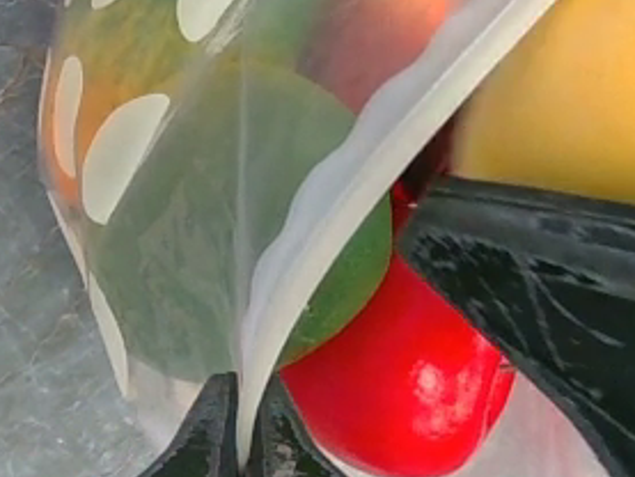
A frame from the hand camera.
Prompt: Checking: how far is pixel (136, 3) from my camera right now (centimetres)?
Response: 20.2 centimetres

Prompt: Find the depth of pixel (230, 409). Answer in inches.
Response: 4.9 inches

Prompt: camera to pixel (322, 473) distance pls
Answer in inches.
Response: 3.9 inches

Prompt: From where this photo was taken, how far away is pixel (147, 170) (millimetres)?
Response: 176 millimetres

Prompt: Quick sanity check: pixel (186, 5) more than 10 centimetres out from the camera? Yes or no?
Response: yes

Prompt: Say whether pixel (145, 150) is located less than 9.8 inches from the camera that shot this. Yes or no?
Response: yes

